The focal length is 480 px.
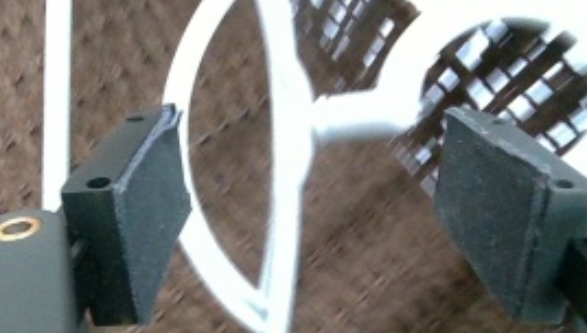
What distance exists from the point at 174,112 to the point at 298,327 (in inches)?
4.89

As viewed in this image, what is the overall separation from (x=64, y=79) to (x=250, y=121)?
8.9 cm

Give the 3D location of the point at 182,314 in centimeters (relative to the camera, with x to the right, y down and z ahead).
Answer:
(-4.6, 6.2, 19.6)

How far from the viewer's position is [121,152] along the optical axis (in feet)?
0.288

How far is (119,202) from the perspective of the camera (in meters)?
0.076

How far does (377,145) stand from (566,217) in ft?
0.512

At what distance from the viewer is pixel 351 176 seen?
22.6 centimetres

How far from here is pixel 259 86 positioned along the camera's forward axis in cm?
23.5

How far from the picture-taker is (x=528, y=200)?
0.083 m

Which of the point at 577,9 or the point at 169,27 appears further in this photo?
the point at 169,27

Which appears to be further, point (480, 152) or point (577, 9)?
point (577, 9)

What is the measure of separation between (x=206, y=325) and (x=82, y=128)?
10.5 cm

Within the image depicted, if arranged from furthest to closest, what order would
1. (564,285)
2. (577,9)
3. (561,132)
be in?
(561,132) → (577,9) → (564,285)

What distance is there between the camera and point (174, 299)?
0.197 meters

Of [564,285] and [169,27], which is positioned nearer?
[564,285]

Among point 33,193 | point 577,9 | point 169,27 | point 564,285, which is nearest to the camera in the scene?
point 564,285

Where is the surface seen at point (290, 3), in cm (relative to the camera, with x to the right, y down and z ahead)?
(-0.2, -8.2, 24.3)

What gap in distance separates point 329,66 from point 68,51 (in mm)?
126

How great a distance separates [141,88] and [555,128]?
0.174 m

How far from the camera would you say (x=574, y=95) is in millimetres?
144

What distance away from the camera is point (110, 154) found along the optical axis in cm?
8.8

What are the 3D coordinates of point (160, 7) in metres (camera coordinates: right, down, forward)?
(-0.067, -0.080, 0.242)

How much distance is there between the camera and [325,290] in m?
0.207
